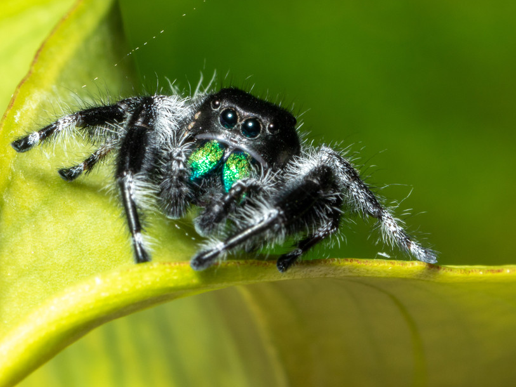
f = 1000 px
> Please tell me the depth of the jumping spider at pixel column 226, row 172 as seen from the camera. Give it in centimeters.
about 4.1 cm
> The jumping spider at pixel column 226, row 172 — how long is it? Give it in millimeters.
about 18 mm
